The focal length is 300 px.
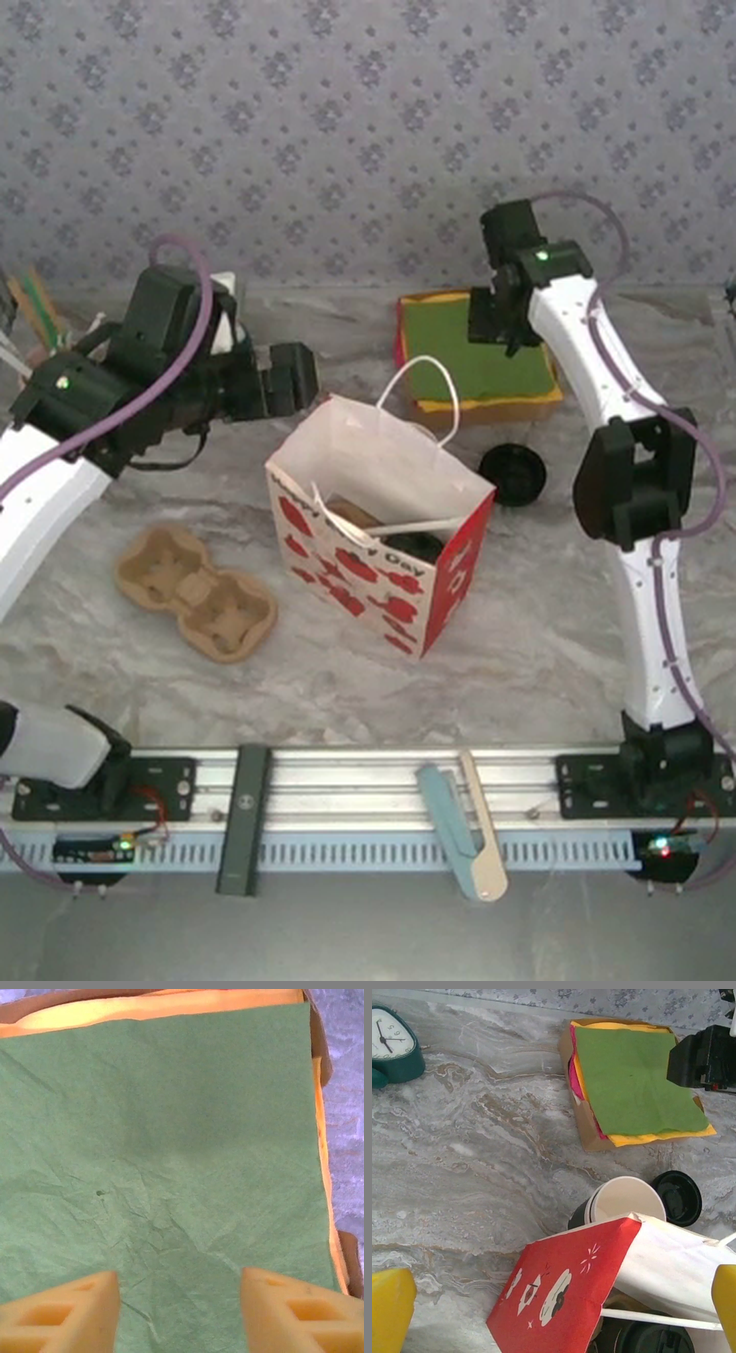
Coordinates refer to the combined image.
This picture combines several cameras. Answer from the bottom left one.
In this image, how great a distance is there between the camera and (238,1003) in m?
0.157

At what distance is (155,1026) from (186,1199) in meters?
0.092

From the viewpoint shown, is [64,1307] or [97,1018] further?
[97,1018]

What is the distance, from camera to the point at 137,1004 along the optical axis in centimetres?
16.0

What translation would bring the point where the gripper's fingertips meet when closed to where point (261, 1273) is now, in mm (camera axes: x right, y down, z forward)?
(23, -6, -9)

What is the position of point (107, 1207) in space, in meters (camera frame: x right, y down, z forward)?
(-0.039, 0.019, 0.156)

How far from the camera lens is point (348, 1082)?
21.1 cm

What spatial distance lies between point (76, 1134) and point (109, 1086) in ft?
0.103

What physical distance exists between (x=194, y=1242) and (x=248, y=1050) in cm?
10.0

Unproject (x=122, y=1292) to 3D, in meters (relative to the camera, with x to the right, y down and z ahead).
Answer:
(-0.030, 0.062, 0.149)

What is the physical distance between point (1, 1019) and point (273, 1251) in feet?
0.641

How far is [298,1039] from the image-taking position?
14.5cm

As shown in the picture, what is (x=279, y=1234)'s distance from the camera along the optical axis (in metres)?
0.146

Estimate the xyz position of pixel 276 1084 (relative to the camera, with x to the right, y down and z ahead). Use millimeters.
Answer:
(47, -43, 147)

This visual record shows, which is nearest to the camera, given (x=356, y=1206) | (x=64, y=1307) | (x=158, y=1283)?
(x=64, y=1307)

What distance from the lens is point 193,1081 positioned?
0.152m

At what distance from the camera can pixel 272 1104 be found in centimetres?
14.8

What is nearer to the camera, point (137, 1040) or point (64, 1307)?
point (64, 1307)

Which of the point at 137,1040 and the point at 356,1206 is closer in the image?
the point at 137,1040

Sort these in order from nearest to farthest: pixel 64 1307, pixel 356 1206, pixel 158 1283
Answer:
pixel 64 1307, pixel 158 1283, pixel 356 1206

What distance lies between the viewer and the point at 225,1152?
0.151m

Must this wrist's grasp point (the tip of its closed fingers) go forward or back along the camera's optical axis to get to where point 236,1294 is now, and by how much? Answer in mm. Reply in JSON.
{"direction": "forward", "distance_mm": 48}

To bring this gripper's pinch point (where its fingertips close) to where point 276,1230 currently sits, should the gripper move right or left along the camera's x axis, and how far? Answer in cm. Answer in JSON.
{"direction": "right", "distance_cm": 4.7}

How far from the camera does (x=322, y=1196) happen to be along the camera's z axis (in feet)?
0.485

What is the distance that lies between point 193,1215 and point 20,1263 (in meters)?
0.097

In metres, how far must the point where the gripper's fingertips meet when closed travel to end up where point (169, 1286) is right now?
0.055

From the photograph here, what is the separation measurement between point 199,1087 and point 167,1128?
0.027m
